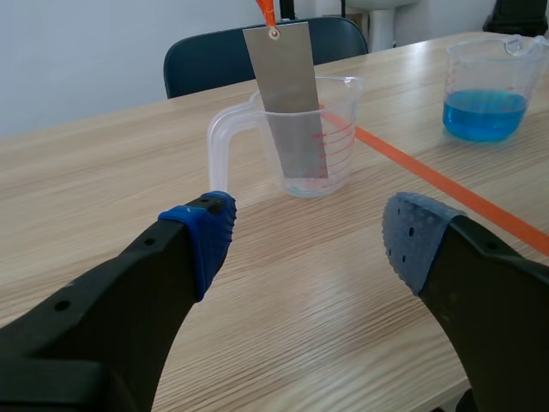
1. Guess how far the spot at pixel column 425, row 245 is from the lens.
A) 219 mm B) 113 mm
B)
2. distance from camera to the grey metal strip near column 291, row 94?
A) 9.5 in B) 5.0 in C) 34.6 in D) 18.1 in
A)
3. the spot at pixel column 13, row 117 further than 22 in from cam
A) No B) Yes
B)
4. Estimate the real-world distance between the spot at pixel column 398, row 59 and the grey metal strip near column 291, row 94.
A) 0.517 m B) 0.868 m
A)
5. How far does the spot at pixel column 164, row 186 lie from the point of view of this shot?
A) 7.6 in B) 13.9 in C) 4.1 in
B)
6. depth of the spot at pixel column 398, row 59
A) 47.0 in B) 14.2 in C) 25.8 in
C)
